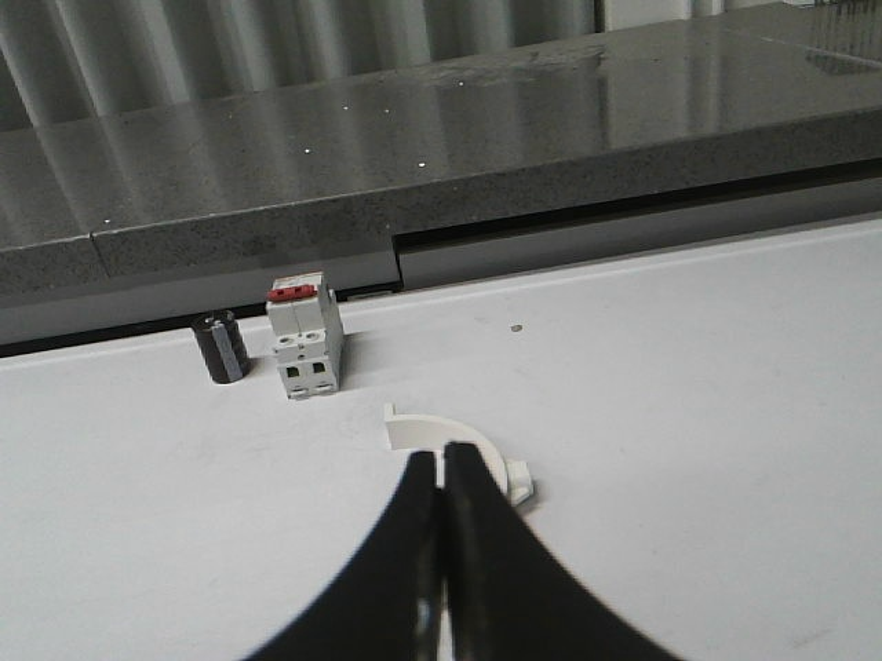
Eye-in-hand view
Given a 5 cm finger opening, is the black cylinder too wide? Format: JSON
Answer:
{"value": false}
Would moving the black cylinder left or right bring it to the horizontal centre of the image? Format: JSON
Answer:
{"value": "right"}
